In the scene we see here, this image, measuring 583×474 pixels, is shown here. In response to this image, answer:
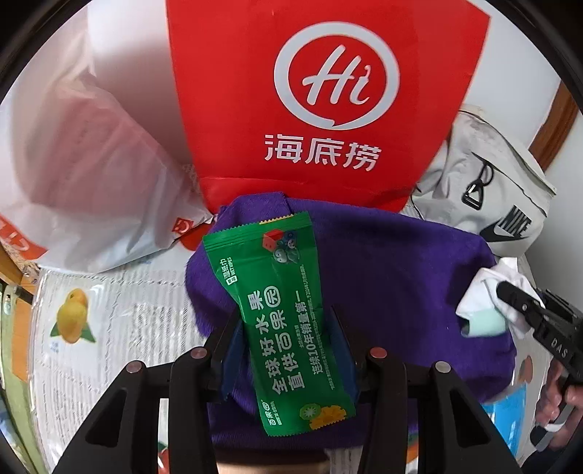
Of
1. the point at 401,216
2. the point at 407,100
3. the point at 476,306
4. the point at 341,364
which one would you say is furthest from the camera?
the point at 401,216

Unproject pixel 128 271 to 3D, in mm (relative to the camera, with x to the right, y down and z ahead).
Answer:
(-167, 19, 192)

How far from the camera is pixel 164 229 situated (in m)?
0.196

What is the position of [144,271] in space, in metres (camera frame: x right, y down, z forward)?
(-0.147, 0.018, 0.194)

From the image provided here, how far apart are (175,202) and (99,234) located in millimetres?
88

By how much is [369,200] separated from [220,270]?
0.564 ft

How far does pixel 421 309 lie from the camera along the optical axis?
0.202 metres

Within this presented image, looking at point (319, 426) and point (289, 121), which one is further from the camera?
point (289, 121)

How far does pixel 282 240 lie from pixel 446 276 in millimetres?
232

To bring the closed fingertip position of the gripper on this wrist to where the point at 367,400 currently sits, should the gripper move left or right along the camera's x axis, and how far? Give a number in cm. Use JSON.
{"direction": "right", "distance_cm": 2.9}

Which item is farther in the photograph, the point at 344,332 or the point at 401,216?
the point at 401,216

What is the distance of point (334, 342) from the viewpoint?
0.328 ft

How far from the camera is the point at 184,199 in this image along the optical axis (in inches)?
8.55

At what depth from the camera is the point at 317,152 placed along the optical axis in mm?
167

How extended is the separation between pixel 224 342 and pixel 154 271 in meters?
0.156

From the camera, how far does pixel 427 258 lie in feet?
0.761

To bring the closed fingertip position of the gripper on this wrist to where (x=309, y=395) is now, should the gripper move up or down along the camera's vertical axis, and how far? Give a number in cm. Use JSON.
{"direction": "down", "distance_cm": 4.1}

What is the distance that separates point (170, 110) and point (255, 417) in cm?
30.4

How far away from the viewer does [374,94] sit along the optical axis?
0.388 ft

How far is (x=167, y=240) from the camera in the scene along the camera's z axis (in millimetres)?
203

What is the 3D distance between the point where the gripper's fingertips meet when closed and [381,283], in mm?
126

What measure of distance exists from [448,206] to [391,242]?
9.8cm

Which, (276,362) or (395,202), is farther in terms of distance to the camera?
(395,202)

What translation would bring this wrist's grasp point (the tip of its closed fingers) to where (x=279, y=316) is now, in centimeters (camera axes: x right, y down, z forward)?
(-0.4, -0.5, -2.5)

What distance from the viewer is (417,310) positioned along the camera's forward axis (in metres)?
0.201

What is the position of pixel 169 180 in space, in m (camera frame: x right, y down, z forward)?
(-0.113, -0.070, 0.183)

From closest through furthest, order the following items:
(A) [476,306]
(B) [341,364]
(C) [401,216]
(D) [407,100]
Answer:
(B) [341,364] → (D) [407,100] → (A) [476,306] → (C) [401,216]
